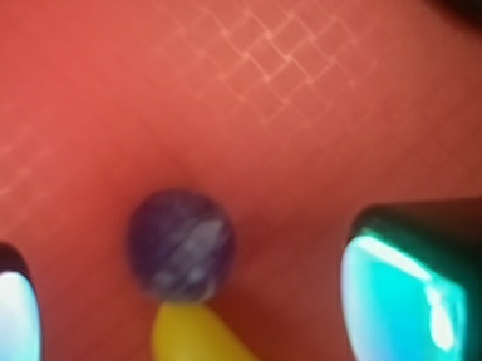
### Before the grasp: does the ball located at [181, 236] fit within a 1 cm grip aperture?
No

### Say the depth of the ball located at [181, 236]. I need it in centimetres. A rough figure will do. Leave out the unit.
8

